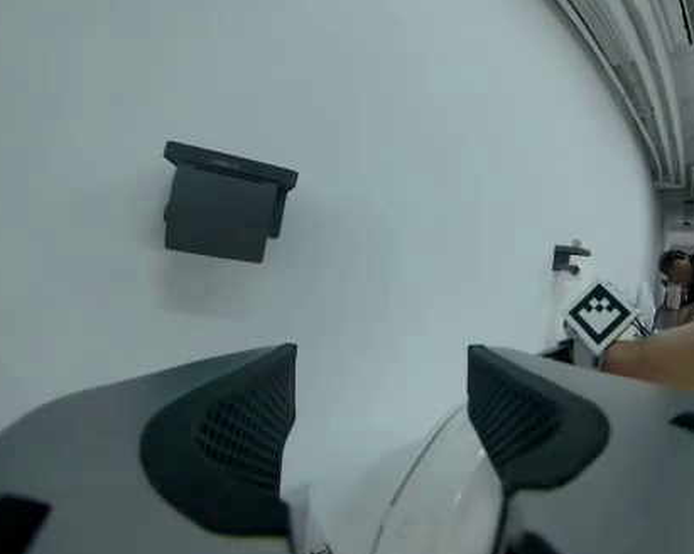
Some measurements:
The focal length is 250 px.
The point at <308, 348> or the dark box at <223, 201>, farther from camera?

point at <308, 348>

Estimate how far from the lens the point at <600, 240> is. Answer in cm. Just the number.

100.7

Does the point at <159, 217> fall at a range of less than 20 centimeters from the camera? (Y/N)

N

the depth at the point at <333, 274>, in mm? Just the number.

480

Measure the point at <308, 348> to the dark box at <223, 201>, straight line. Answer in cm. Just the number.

30.6

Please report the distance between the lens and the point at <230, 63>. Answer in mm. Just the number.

332

